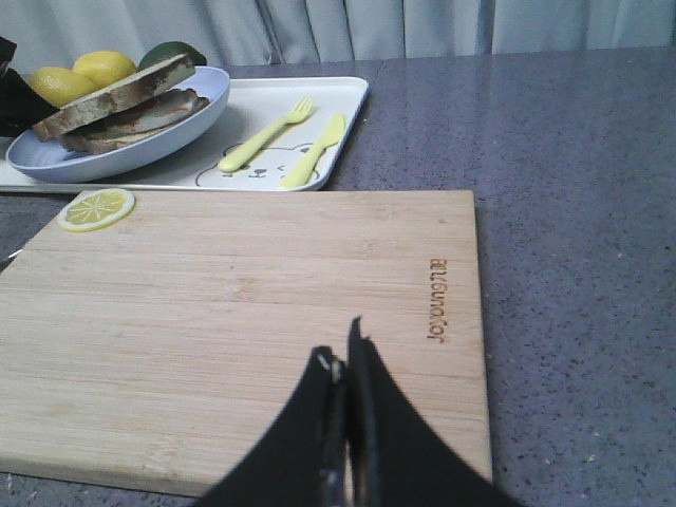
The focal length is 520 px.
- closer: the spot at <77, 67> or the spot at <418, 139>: the spot at <418, 139>
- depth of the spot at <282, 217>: 15.3 inches
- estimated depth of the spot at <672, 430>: 9.4 inches
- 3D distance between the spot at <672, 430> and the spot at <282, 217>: 10.4 inches
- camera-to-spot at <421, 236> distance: 13.8 inches
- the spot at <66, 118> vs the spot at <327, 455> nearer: the spot at <327, 455>
